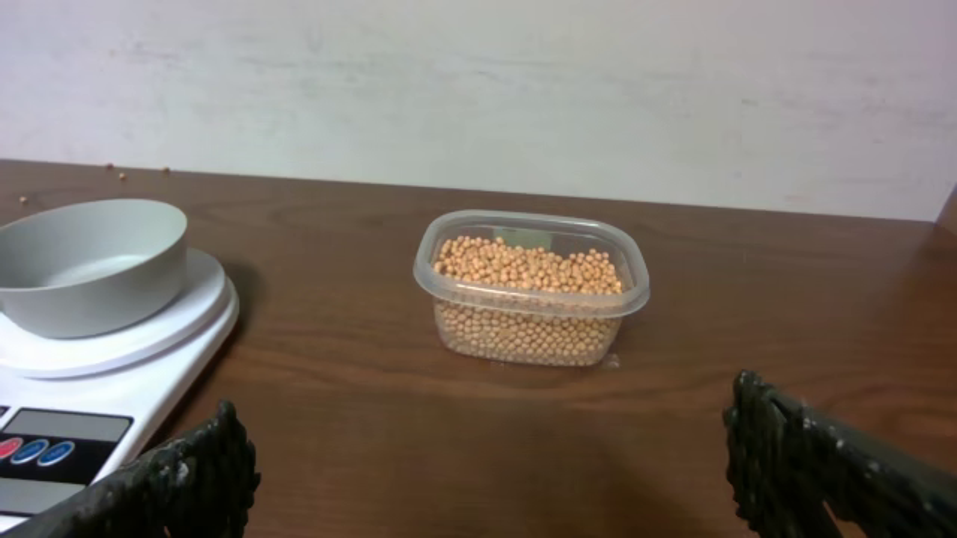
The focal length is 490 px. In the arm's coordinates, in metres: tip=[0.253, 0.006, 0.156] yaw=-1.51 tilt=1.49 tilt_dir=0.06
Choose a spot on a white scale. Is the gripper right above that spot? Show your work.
White scale: at (91, 389)
Where the gripper would land: below the picture
Error right in the picture ~ -0.219 m
Error up in the picture ~ 0.144 m
Picture right, in the arm's axes = (cos(yaw), sin(yaw)) = (cos(-1.51), sin(-1.51)) = (0.061, -0.998)
Picture up, in the arm's axes = (-sin(yaw), cos(yaw)) = (0.998, 0.061)
Move = error right * picture right + error up * picture up = -0.219 * (0.061, -0.998) + 0.144 * (0.998, 0.061) = (0.130, 0.227) m
New position = tip + move = (0.253, 0.006) + (0.130, 0.227) = (0.383, 0.233) m
Length of the move = sqrt(0.130**2 + 0.227**2) = 0.262 m
Lined up (within 0.02 m)? 0.262 >= 0.02, so no
